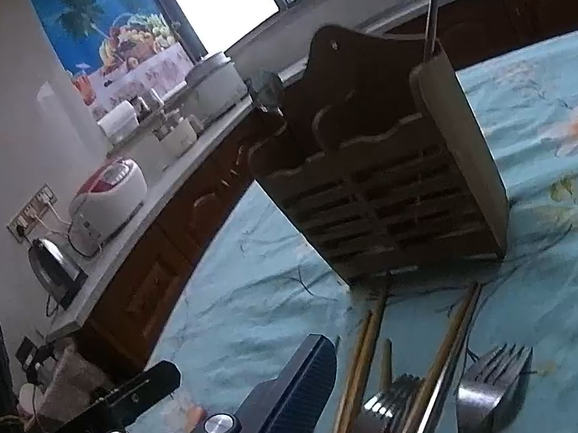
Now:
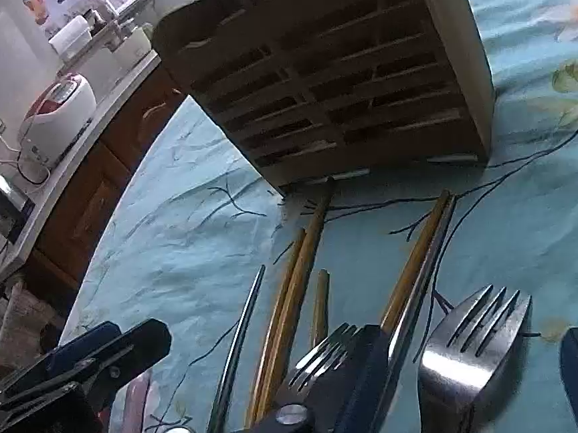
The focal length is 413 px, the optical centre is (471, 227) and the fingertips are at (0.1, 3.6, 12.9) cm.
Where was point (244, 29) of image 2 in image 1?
[324, 166]
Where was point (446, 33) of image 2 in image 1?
[468, 172]
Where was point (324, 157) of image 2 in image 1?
[383, 257]
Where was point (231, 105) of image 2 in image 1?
[311, 217]
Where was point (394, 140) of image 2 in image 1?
[435, 245]
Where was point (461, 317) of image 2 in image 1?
[484, 364]
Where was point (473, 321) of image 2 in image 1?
[492, 365]
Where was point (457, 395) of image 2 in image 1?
[481, 410]
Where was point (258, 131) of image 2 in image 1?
[332, 237]
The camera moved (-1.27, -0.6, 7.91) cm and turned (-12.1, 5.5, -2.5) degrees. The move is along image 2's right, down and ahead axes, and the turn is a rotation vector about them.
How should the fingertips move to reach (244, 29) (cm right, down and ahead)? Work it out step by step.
Same point in image 1: (324, 166)
Lens distortion: too large to triangulate
Estimated depth ≈ 14.6 cm
Right of the camera ≈ -10.0 cm
Down from the camera ≈ -8.7 cm
Offset = (right, down, depth) − fingertips = (-10.0, -8.7, 14.6) − (0.1, 3.6, 12.9) = (-10.1, -12.3, 1.7) cm
Between the fingers? no
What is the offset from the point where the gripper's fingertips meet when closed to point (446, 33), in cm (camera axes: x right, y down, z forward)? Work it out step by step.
Same point in image 1: (468, 172)
Lens distortion: too large to triangulate
Estimated depth ≈ 15.8 cm
Right of the camera ≈ -1.0 cm
Down from the camera ≈ -8.1 cm
Offset = (right, down, depth) − fingertips = (-1.0, -8.1, 15.8) − (0.1, 3.6, 12.9) = (-1.1, -11.7, 2.9) cm
Between the fingers? no
